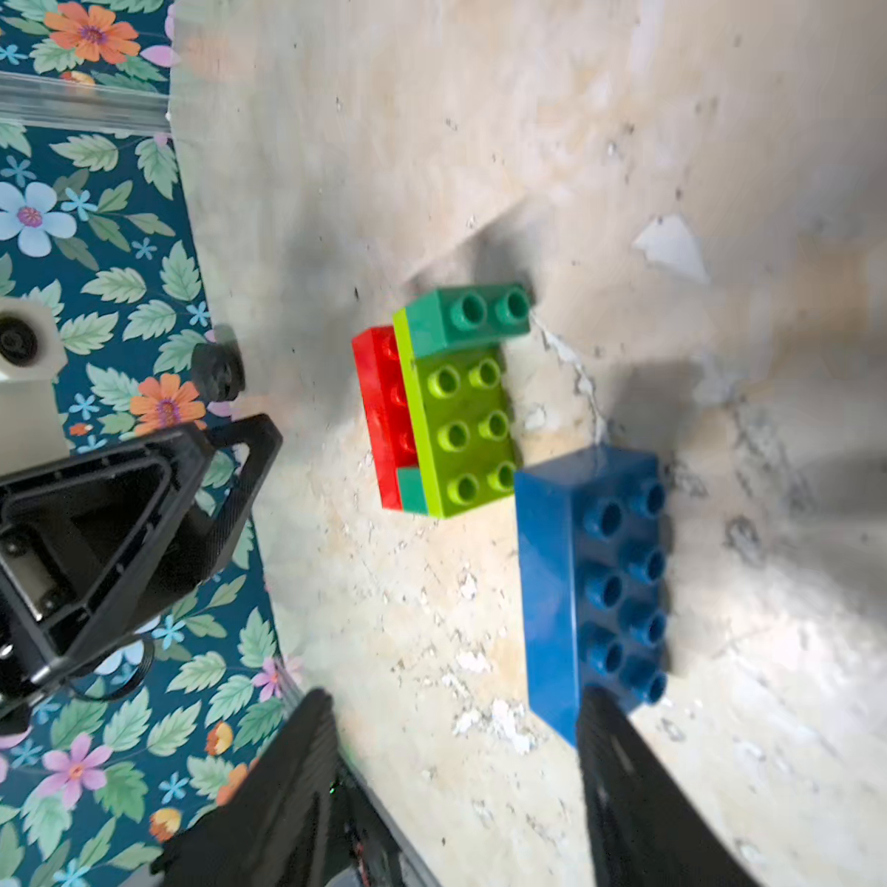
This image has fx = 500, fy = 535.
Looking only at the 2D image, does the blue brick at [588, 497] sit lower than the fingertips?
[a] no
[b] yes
a

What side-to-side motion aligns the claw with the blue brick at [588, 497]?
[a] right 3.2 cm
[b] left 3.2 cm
a

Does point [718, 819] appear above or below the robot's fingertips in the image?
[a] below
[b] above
a

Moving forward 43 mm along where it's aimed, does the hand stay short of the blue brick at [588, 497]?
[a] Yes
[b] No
b

